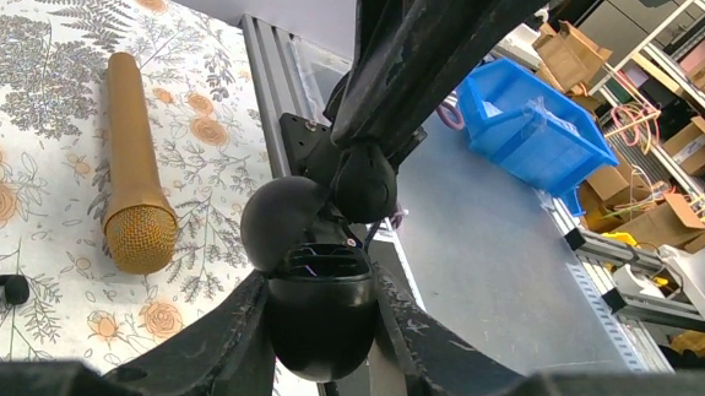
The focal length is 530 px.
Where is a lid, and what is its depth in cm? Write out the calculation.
Location: (282, 222)
Opposite edges: (250, 260), (304, 178)
Apparent size = sqrt((304 - 250)**2 + (260 - 178)**2) = 98 px
Real size ~ 2.3 cm
Distance from the camera = focal length * real size / apparent size = 530 * 2.3 / 98 = 12.4 cm
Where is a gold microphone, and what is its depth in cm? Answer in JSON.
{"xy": [136, 174], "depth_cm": 37.7}
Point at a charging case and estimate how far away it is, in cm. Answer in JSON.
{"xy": [321, 335], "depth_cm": 10.5}
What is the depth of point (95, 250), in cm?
36.3
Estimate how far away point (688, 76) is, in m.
3.693
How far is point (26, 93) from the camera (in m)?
0.420
